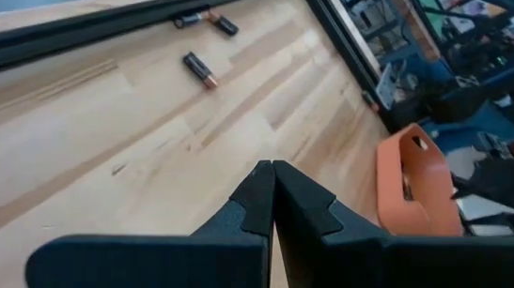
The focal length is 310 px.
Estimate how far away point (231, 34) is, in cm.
41.3
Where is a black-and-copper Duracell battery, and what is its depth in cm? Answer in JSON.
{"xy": [196, 67], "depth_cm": 34.4}
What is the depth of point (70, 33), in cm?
25.1
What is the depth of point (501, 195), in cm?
40.0
